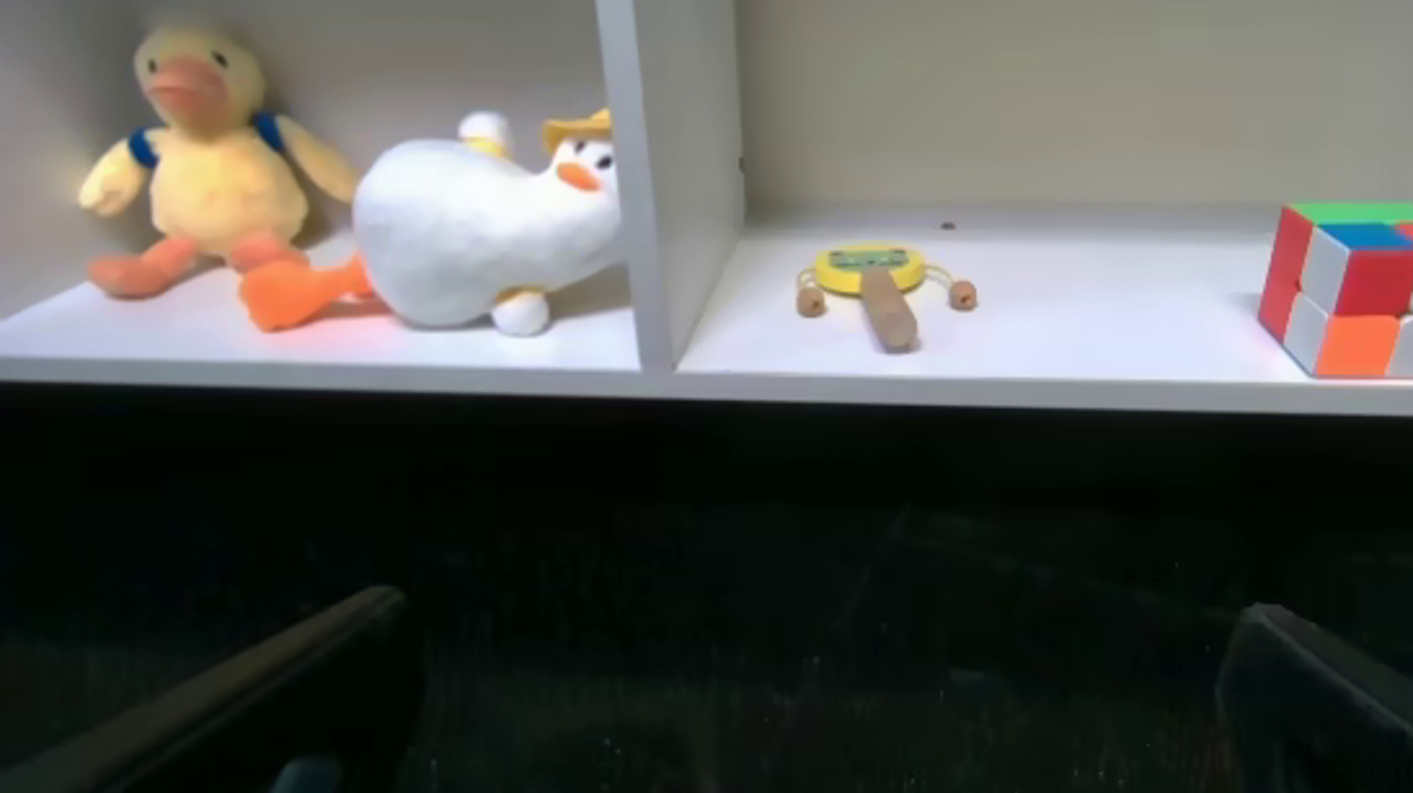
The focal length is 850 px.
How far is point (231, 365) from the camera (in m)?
0.329
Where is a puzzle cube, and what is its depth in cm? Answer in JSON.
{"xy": [1380, 269], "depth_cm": 28.8}
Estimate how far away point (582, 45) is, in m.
0.431
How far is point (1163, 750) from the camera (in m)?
0.273
